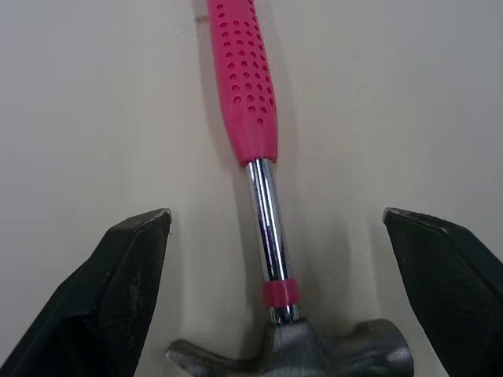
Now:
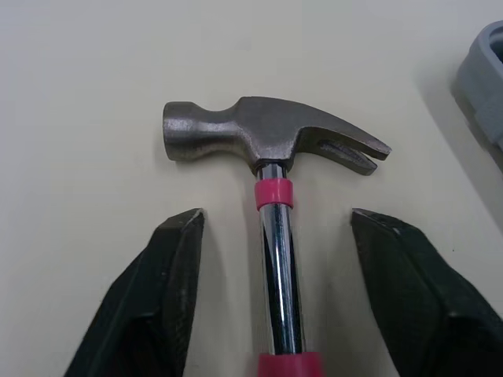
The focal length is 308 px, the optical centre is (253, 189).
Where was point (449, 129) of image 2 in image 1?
out of view
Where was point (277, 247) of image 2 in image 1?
moved
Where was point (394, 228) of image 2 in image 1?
on the gripper
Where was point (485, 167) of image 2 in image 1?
out of view
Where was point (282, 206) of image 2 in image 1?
moved
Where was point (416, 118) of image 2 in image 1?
out of view
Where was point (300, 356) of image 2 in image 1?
moved
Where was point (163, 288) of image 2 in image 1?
on the gripper
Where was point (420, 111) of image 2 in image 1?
out of view
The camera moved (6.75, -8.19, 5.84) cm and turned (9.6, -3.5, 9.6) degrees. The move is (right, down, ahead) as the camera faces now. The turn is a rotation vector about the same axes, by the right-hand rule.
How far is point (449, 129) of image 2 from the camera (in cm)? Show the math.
Match in image 1: out of view, so can't triangulate
Depth by eye ≈ 11.6 cm
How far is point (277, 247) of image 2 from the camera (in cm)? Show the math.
Match in image 1: it moved, so can't triangulate
Depth by eye ≈ 8.8 cm
